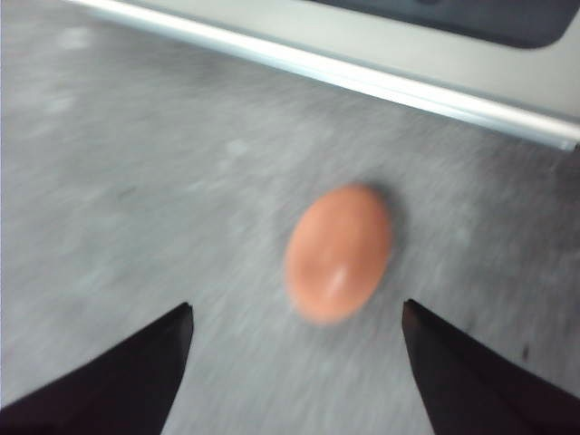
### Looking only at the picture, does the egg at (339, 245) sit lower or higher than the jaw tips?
higher

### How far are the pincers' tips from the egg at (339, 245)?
approximately 0.046 metres

